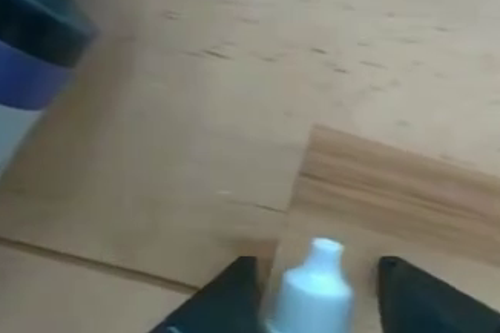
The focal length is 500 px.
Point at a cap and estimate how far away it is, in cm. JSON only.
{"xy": [309, 323], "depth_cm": 9.8}
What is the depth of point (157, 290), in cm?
10.5
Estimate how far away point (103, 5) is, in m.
0.092
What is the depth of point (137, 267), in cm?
10.4
